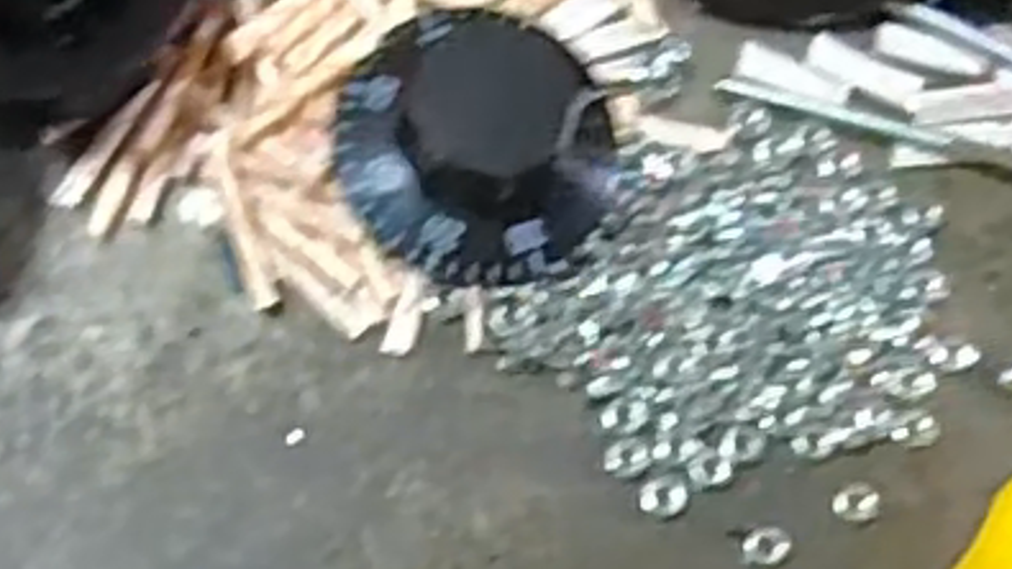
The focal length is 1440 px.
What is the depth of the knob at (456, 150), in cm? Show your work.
Opposite edges: (331, 150), (617, 150)
True size ≈ 4.7 cm
Size in pixels = 617 - 331 = 286 px
Distance from the camera = focal length · true size / size in pixels = 1440 · 4.7 / 286 = 23.7 cm
